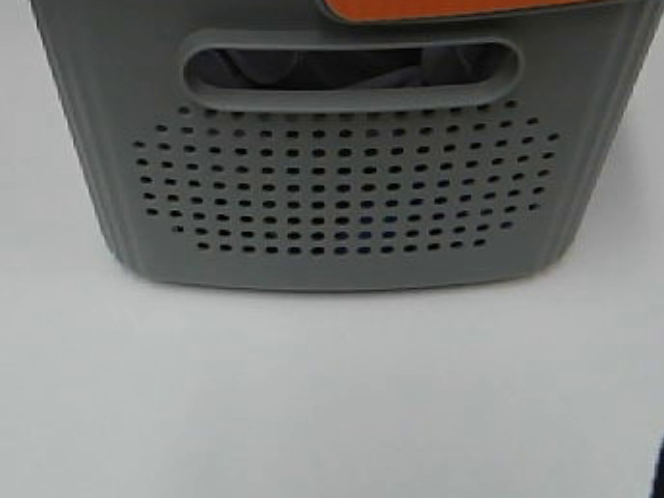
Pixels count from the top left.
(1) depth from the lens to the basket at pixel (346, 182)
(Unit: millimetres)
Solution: 385 mm, roughly.
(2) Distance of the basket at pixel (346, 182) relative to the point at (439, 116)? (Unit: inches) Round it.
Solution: 2 in
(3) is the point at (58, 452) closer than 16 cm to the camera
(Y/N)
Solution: N.
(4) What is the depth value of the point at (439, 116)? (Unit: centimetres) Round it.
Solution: 36 cm.
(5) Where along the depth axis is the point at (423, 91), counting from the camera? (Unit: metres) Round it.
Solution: Somewhere near 0.35 m.
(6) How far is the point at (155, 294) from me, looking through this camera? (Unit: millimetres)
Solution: Roughly 450 mm from the viewpoint.
